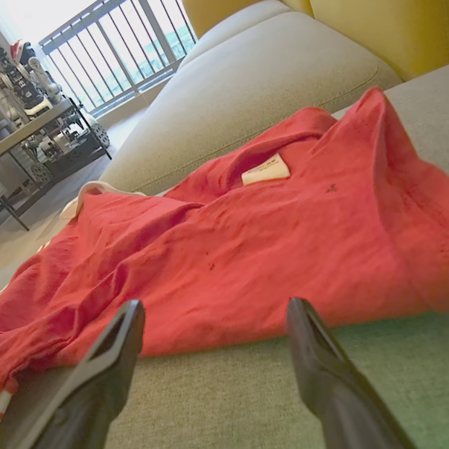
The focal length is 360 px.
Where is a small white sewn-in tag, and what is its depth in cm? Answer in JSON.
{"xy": [271, 169], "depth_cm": 20.4}
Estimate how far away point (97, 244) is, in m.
0.262
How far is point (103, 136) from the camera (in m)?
2.860
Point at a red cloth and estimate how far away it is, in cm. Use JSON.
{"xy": [364, 236], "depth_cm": 13.5}
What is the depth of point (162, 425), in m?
0.148
